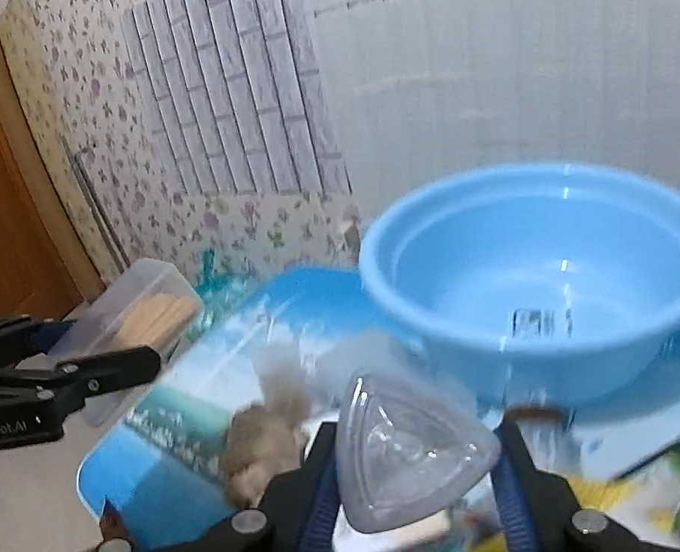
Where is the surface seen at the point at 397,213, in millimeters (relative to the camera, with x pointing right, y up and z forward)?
(45, 51, 368)

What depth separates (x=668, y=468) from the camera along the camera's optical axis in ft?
0.603

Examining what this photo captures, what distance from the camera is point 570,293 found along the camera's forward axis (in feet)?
1.192

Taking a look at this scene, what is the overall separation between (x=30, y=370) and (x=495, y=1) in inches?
30.18

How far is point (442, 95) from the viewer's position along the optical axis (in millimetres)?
775

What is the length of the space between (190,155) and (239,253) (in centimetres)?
32.6

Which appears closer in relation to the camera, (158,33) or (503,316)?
(503,316)

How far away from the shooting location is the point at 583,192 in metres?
0.368

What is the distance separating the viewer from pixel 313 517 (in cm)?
8.2

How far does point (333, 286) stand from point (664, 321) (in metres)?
0.347

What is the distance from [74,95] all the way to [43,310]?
111.9 cm

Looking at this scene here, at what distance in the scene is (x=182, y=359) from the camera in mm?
451

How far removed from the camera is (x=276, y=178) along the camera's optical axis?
1110 millimetres

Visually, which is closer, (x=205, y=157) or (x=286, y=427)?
(x=286, y=427)

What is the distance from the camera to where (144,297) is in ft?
0.763

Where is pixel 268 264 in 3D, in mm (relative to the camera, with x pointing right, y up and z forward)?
(-207, 35, 1319)

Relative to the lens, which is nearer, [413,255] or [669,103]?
[413,255]

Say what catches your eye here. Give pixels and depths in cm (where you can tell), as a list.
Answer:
- blue basin [541,288]: 37.7 cm
- brown plush toy [266,438]: 26.1 cm
- clear plastic bottle [413,453]
